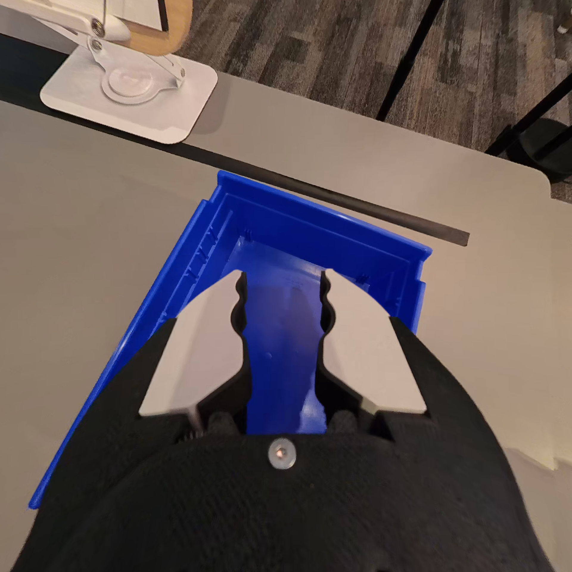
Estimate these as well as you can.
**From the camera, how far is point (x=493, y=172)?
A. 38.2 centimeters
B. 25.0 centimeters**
A

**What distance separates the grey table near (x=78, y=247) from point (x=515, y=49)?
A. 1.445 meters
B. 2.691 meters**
B

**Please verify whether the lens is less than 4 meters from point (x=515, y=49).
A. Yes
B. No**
A

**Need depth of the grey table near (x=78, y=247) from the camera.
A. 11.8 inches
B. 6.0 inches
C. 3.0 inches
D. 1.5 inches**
A

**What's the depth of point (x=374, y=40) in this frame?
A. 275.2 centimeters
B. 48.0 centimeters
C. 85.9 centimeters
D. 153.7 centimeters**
D

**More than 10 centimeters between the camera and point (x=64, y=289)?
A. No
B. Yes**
B

